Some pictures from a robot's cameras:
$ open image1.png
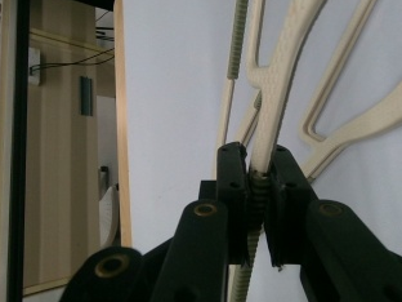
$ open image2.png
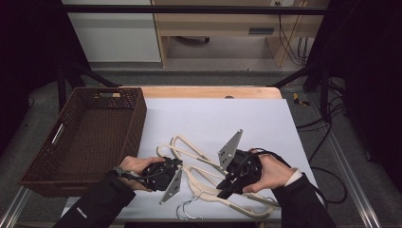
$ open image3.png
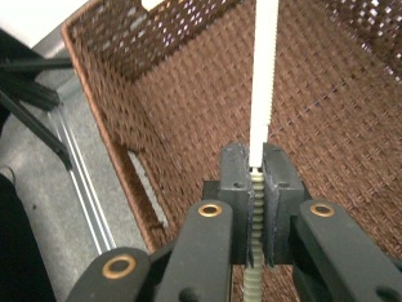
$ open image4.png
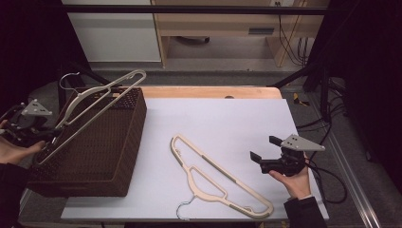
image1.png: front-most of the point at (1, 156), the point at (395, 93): point at (395, 93)
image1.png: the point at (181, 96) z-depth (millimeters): 357
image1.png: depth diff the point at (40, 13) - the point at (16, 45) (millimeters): 344
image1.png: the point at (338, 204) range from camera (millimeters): 71
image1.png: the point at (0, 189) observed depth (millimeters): 1161
